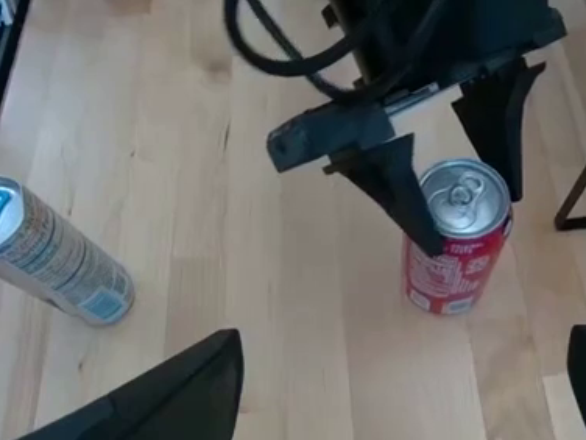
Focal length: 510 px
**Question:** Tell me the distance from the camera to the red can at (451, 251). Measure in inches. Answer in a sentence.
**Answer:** In camera coordinates, the red can at (451, 251) has a depth of 12.0 inches.

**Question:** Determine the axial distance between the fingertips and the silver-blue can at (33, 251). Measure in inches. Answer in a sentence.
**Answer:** Along the gripper's pointing direction, the silver-blue can at (33, 251) lies ahead of the fingertips by 7.4 inches.

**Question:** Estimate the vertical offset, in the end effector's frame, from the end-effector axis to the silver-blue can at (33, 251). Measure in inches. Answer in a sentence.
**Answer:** The up/down move of the end effector in its own frame that lines it up with the silver-blue can at (33, 251) is 1.5 inches down.

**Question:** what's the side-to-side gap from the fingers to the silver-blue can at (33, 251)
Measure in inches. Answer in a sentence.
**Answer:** To be in line with the silver-blue can at (33, 251), the fingertips should slide 8.0 inches left.

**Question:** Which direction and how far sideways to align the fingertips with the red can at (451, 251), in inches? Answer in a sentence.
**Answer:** The lateral shift required before the jaws line up with the red can at (451, 251) is 1.8 inches right.

